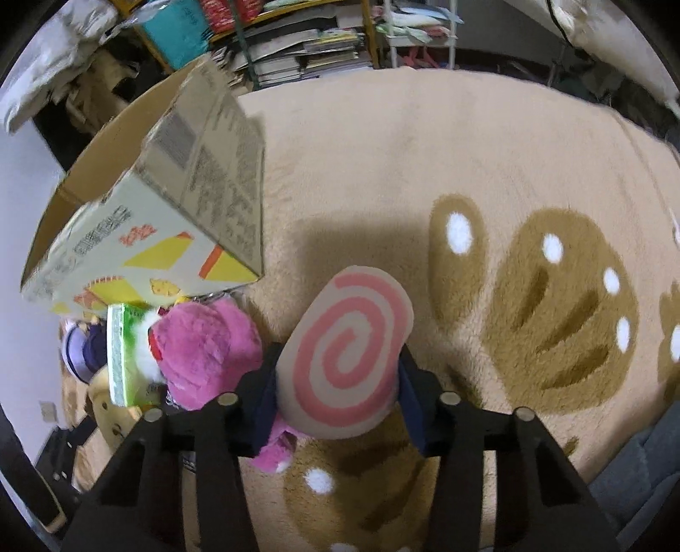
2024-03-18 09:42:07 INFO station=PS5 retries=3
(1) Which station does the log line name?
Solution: Station PS5
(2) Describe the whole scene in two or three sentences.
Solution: A black two-fingered gripper holds a rounded object with a swirl pattern above a soft beige cloth decorated with brown paw shapes. To the left are an open cardboard box, a plush toy and some other small items. Cluttered shelves can be seen in the background.
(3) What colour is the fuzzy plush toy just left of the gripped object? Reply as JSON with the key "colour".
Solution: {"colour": "pink"}
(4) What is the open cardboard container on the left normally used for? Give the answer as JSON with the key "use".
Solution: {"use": "storing or carrying things"}
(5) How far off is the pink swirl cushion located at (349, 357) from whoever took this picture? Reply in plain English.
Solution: In camera coordinates, the pink swirl cushion located at (349, 357) has a depth of 9.8 centimetres.
